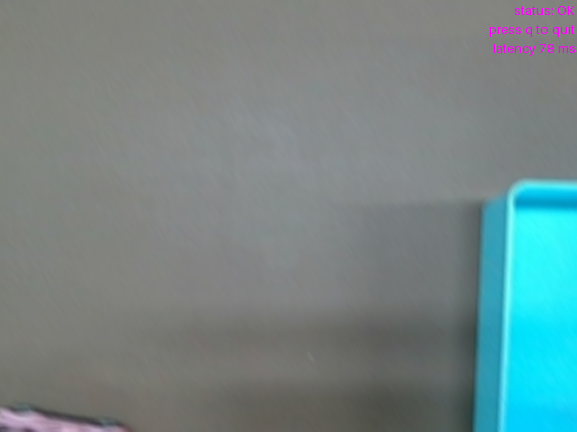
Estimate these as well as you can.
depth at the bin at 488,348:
49.5 centimeters
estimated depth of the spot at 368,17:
55.0 centimeters
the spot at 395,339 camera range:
54.6 centimeters
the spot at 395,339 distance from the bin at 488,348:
8.6 centimeters
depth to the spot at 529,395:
53.8 centimeters
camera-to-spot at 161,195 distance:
55.5 centimeters
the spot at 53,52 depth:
56.0 centimeters
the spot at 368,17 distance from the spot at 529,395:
37.2 centimeters
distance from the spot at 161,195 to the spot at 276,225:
10.9 centimeters
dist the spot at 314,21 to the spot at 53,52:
23.8 centimeters
